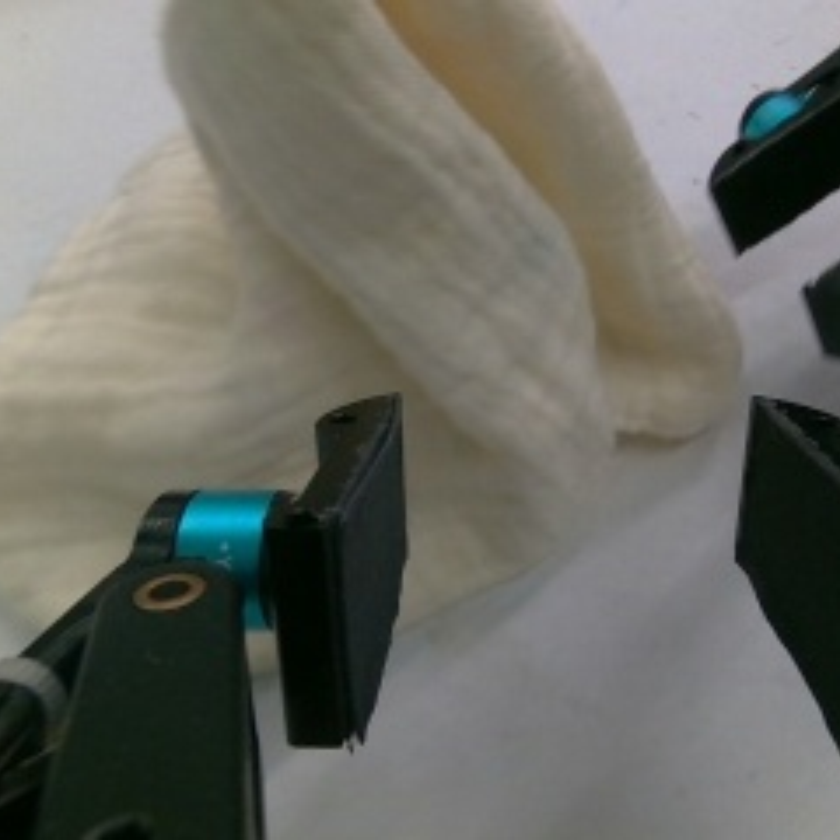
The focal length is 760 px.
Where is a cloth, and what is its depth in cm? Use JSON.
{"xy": [428, 229], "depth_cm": 12.4}
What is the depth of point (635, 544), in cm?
16.6
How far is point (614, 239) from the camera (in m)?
0.157
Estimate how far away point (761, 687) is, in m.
0.148
